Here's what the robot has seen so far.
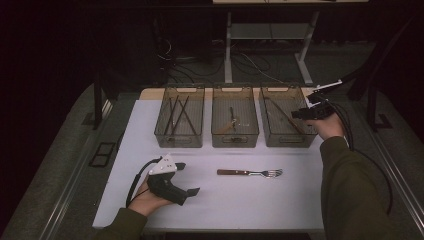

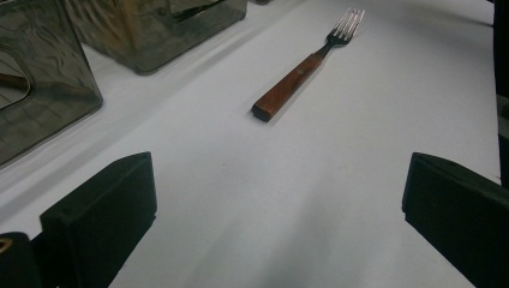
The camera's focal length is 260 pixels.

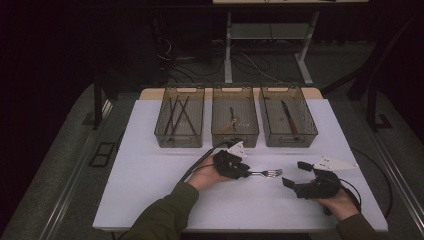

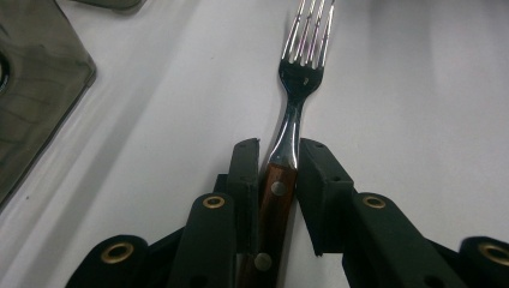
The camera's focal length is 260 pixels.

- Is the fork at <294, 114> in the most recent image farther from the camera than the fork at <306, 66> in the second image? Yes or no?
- no
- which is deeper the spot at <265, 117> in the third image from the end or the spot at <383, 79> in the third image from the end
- the spot at <383, 79> in the third image from the end
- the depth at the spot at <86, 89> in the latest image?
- 12.4 centimetres
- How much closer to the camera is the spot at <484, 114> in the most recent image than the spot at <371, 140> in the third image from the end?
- 5.9 centimetres
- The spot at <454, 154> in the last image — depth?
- 12.1 centimetres
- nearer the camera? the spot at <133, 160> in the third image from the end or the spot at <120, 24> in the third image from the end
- the spot at <133, 160> in the third image from the end
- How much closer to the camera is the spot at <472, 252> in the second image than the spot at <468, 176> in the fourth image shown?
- 5.5 centimetres
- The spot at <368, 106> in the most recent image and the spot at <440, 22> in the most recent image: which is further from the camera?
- the spot at <440, 22> in the most recent image
